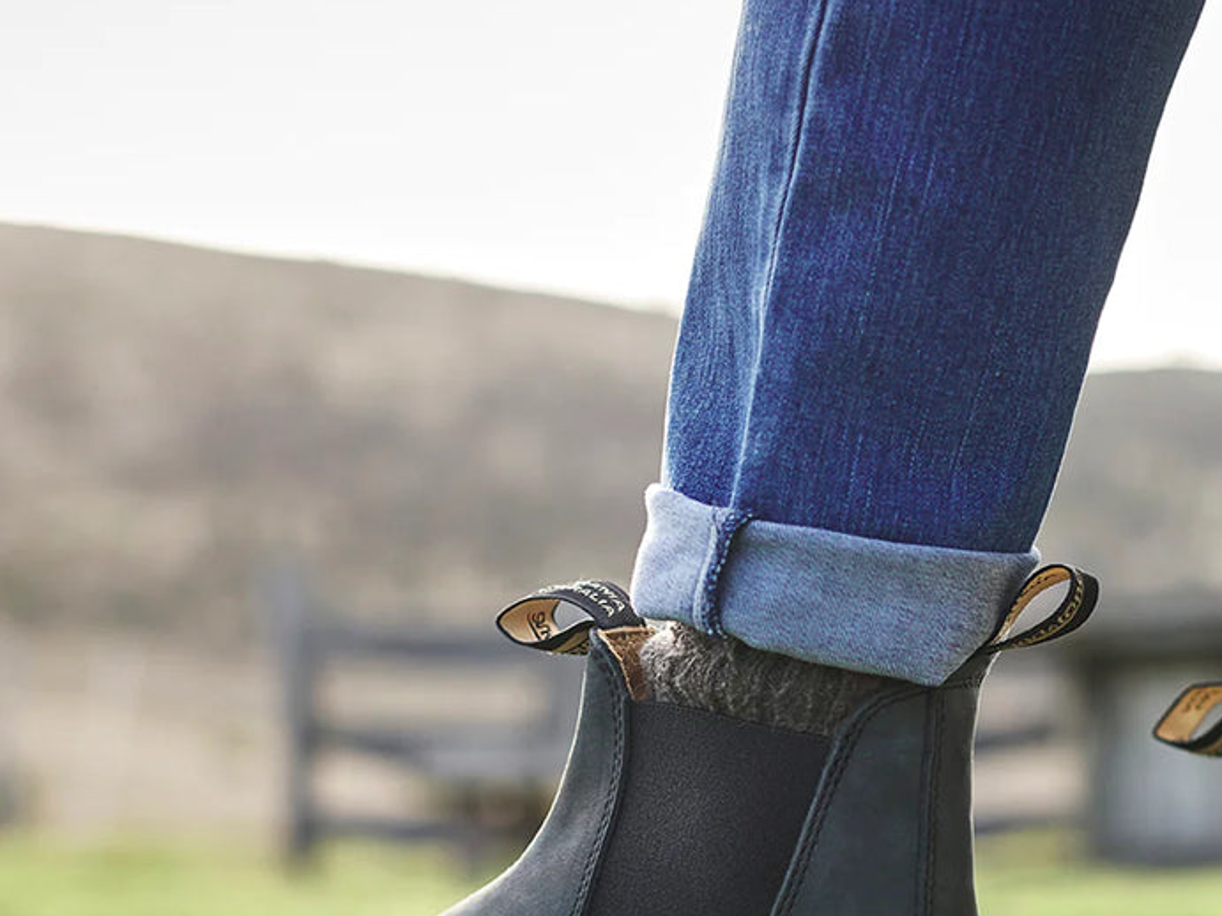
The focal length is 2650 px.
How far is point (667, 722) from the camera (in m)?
0.801
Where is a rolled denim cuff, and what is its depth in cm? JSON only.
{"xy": [821, 591], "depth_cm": 74.5}
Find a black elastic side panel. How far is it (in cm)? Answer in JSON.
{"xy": [692, 856], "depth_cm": 80.6}
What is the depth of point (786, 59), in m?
0.735
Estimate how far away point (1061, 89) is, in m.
0.731
